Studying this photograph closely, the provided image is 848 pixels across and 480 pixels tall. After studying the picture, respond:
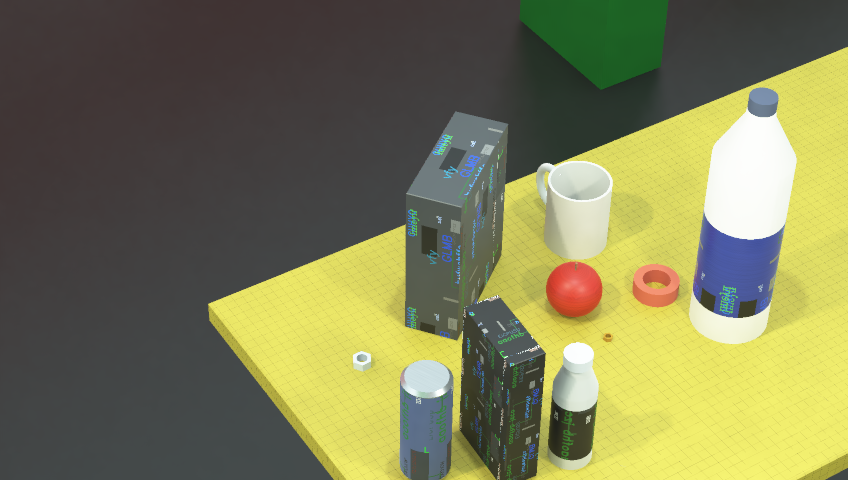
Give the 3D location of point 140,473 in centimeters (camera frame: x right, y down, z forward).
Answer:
(-42.7, 35.2, 284.9)

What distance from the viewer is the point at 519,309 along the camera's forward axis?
214.2 cm

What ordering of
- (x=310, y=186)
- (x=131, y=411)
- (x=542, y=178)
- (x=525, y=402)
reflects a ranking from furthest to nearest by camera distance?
(x=310, y=186)
(x=131, y=411)
(x=542, y=178)
(x=525, y=402)

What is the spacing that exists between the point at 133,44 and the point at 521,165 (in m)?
0.825

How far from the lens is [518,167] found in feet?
11.181

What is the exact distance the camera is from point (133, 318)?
3.102 metres

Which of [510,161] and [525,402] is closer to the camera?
[525,402]

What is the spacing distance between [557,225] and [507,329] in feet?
1.145

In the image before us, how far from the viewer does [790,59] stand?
366.6 cm

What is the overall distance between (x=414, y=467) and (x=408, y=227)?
0.860ft

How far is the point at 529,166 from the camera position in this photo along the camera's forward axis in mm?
3410

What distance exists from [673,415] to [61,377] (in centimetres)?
129.1

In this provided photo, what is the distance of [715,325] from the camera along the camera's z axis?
2093 millimetres

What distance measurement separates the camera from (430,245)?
79.69 inches

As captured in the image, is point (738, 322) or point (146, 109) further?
point (146, 109)

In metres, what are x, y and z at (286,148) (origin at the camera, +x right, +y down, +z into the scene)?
(-0.250, -0.167, 3.441)

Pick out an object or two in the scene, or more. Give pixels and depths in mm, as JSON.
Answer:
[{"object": "box", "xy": [501, 389], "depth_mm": 1860}]

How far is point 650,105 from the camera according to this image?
355.1 centimetres
